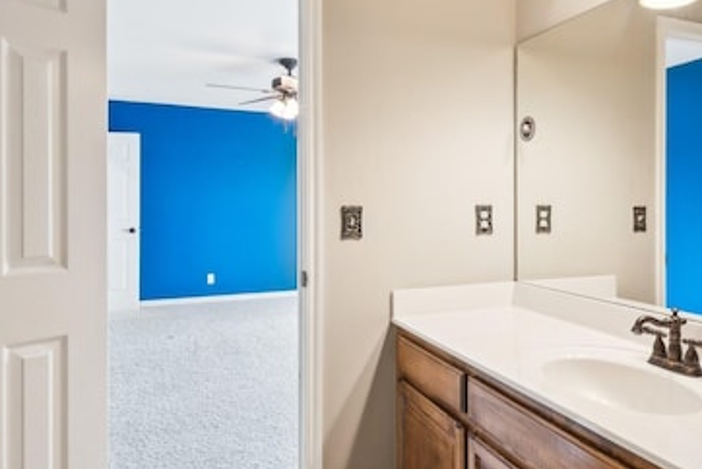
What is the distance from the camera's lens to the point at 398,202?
209 cm

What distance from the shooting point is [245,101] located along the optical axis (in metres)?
6.37

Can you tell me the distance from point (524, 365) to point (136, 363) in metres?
3.78

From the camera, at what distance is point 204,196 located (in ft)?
22.5

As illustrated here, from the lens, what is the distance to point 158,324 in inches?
228

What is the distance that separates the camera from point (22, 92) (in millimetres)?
1611

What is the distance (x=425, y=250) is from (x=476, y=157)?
458 mm

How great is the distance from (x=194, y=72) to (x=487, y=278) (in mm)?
4034

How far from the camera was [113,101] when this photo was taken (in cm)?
644

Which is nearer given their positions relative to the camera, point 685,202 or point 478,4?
point 685,202

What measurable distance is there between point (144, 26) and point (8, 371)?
120 inches

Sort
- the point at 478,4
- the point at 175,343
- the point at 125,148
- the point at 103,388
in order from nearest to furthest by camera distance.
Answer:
the point at 103,388
the point at 478,4
the point at 175,343
the point at 125,148

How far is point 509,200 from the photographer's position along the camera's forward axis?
2.23 meters

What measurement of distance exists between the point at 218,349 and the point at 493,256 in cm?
321

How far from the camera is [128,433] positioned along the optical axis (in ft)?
10.3

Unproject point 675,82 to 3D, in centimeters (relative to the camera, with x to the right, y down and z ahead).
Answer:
(103, -48, 150)

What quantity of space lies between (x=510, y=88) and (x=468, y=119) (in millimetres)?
261

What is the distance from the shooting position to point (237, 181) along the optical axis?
7.00 meters

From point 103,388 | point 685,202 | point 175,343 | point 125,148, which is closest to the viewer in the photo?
point 685,202

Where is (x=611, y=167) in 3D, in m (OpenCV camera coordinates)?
(0.98, -0.25, 1.83)

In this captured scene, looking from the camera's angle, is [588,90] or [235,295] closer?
[588,90]

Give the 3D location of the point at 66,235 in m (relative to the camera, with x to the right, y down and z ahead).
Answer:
(-0.82, -0.01, 1.70)
